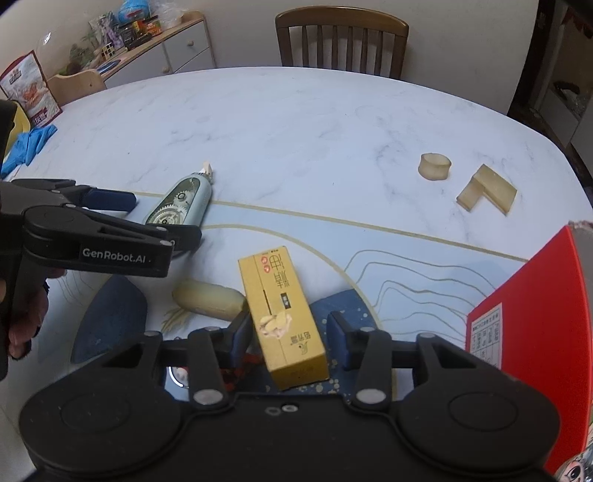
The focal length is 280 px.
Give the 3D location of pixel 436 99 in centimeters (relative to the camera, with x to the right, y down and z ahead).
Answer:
(21.1, -22.5, 31.6)

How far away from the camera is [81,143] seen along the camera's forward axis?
13.56 inches

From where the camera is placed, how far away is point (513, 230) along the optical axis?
0.197m

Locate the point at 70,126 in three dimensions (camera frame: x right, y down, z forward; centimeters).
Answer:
(-47.6, -27.4, 40.3)

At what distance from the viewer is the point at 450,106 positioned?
30.6 cm

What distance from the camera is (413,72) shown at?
0.828 meters

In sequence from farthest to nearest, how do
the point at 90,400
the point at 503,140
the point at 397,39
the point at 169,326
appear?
1. the point at 397,39
2. the point at 503,140
3. the point at 169,326
4. the point at 90,400

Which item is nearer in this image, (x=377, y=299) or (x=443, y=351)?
(x=443, y=351)

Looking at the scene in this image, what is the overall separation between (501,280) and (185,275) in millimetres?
252

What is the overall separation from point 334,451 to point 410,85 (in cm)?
45.2

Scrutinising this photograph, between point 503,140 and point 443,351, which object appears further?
point 503,140

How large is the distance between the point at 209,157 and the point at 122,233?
172 mm

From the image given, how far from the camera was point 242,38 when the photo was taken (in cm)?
85.5

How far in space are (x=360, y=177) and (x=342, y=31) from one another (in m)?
0.885

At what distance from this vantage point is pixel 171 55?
701mm

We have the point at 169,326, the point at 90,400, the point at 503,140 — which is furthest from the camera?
the point at 503,140

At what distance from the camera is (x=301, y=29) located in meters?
0.744

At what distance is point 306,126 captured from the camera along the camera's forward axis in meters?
0.284

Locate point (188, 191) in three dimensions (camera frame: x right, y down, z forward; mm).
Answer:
(-87, -52, 219)

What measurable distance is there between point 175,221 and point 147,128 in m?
0.224

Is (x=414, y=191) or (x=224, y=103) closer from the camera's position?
(x=414, y=191)

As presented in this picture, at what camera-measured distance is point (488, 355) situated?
12.1 cm

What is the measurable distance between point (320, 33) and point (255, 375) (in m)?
1.056
